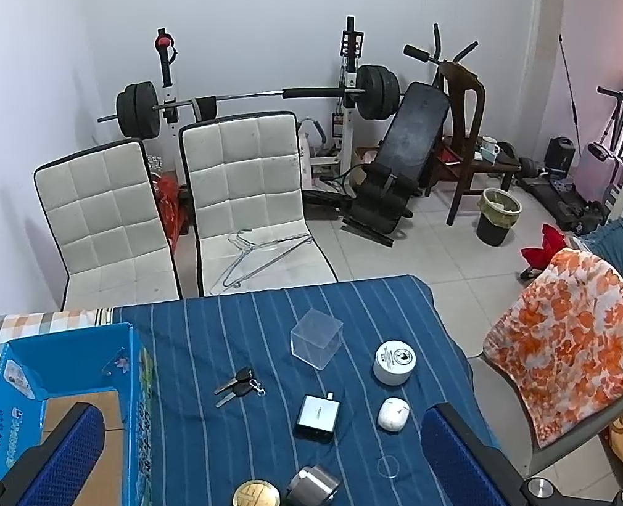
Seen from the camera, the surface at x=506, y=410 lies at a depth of 0.85 meters.
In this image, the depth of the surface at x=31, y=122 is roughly 1.16 meters.
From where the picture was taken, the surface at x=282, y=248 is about 1.32 meters away.
